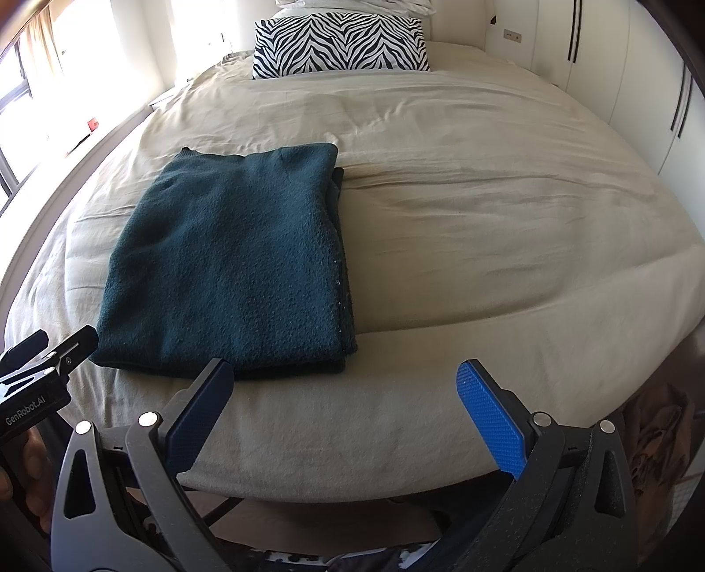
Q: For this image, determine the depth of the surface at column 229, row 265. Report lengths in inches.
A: 7.6 in.
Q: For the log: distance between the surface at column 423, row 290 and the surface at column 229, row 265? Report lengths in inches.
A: 5.8 in.
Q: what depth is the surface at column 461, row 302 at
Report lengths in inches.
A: 7.7 in.
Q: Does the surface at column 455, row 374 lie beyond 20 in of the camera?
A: No.
